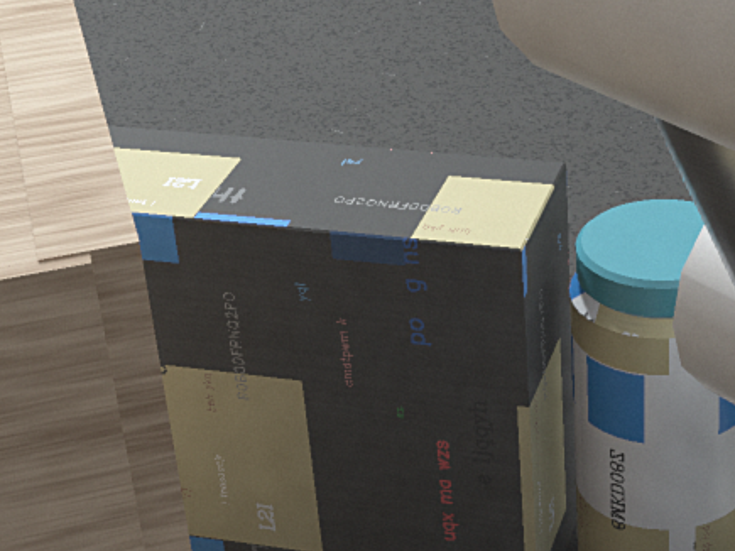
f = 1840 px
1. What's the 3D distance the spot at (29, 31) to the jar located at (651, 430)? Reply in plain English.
About 30.2 cm apart.
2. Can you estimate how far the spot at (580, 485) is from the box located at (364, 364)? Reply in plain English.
Estimated: 9.4 cm.
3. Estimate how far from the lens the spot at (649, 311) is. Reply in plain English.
61.2 cm from the camera.
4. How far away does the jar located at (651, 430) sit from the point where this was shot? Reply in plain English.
Close to 63.3 cm.
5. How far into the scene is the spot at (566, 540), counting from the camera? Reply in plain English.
It's roughly 72.9 cm from the lens.
